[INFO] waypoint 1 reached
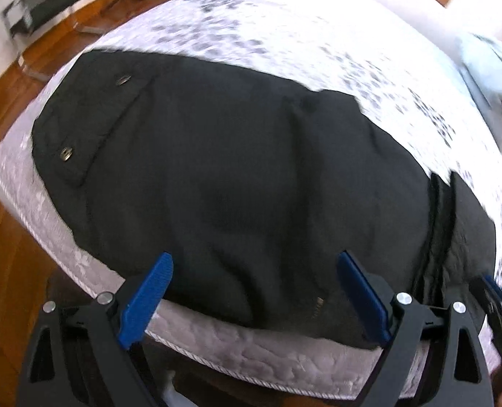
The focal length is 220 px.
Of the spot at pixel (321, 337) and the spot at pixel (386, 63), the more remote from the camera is the spot at pixel (386, 63).
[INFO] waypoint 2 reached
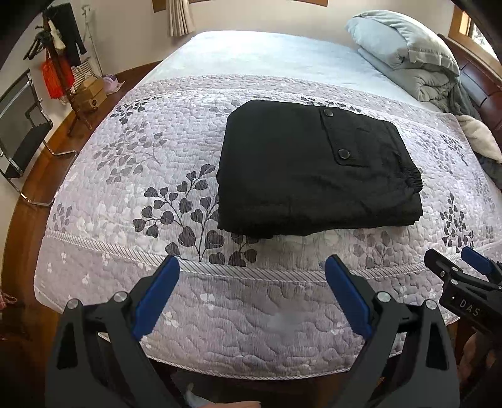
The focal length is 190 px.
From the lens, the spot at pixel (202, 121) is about 397 mm away.
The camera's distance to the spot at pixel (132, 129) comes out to 393 mm.
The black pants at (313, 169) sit 236 mm from the camera.
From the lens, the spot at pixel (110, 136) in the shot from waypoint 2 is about 389 mm away.
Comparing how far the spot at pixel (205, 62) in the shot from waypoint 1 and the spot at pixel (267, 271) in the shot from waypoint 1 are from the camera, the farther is the spot at pixel (205, 62) in the shot from waypoint 1.
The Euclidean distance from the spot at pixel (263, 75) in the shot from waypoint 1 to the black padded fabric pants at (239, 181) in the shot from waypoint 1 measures 119 mm.
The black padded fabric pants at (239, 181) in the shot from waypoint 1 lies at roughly 165 mm from the camera.
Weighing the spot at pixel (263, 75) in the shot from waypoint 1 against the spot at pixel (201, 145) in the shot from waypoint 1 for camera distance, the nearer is the spot at pixel (201, 145) in the shot from waypoint 1.
